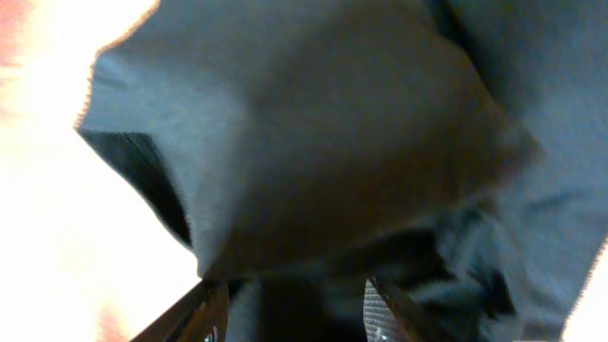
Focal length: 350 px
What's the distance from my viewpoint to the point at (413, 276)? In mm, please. The camera is separated from the point at (413, 276) by 200 millimetres.
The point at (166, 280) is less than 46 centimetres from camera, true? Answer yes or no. Yes
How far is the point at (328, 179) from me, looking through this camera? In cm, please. Measured from the camera, the point at (328, 179) is 18.2 centimetres away.
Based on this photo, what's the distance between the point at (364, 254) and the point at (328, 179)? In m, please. distance from the point at (364, 254) to the point at (328, 179) is roughly 0.049 metres
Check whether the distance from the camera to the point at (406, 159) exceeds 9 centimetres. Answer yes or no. Yes
